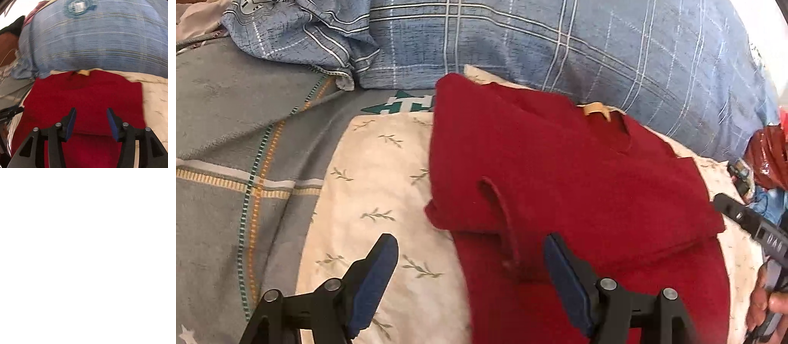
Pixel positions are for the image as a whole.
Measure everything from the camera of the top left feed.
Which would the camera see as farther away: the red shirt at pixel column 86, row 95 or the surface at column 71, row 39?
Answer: surface at column 71, row 39
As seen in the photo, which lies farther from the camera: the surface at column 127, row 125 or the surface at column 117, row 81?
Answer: surface at column 117, row 81
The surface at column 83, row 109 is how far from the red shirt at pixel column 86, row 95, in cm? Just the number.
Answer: 3.6
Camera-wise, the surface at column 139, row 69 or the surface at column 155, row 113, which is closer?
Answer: surface at column 155, row 113
